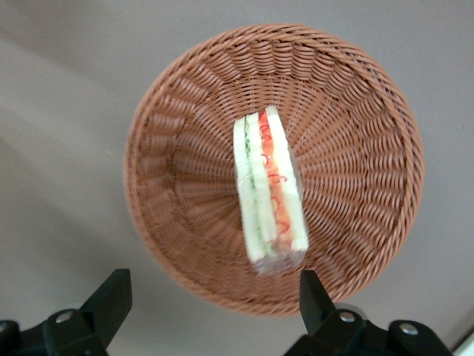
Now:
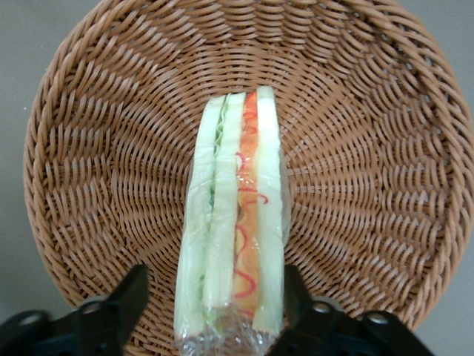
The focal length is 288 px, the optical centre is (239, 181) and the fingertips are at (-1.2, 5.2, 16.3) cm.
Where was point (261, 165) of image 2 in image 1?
[278, 158]
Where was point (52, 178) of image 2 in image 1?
[141, 194]
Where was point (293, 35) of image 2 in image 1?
[281, 67]
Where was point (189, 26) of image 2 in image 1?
[212, 77]
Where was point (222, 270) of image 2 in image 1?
[268, 222]
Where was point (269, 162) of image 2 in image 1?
[282, 155]
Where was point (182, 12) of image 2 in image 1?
[207, 71]
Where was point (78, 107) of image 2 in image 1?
[151, 145]
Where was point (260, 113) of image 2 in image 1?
[270, 125]
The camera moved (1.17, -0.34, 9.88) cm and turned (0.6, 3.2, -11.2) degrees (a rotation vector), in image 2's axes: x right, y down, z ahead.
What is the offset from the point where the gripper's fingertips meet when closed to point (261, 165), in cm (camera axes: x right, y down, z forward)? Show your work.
Match in image 1: (278, 158)
Lens distortion: small
With the camera's turn undone = (278, 158) rotated by (-0.6, -3.2, 11.2) degrees = (265, 168)
Shift in x = 265 - 261 = 4 px, too small to triangulate
Estimated depth: about 15.0 cm
Right of the camera = (x - centre x) * depth / focal length = (261 - 239) * 15.0 / 288 = 1.1 cm
Down from the camera = (y - centre y) * depth / focal length = (165 - 181) * 15.0 / 288 = -0.8 cm
From the fingertips = (right, down, depth) - fingertips = (1.1, -0.8, 15.0) - (-1.2, 5.2, 16.3) = (2.3, -6.0, -1.3) cm
Between the fingers? no
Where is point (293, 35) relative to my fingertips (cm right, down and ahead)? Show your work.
Match in image 1: (281, 67)
Lens distortion: small
With the camera's turn undone = (281, 67) rotated by (-0.6, -3.2, 11.2) degrees = (285, 80)
Shift in y = 80 - 35 = 45 px
Pixels from centre = 80 - 181 = -101 px
Depth = (focal length * move down - pixels from centre * move ahead) / shift = (288 * (-0.34) - (-101) * 9.88) / 45 = (-97.92 - (-997.88)) / 45 = 899.96 / 45 = 20.0 cm
Right of the camera = (x - centre x) * depth / focal length = (293 - 239) * 20.0 / 288 = 3.8 cm
Down from the camera = (y - centre y) * depth / focal length = (35 - 181) * 20.0 / 288 = -10.1 cm
From the fingertips = (right, down, depth) - fingertips = (3.8, -10.1, 20.0) - (-1.2, 5.2, 16.3) = (5.0, -15.3, 3.7) cm
Between the fingers? no
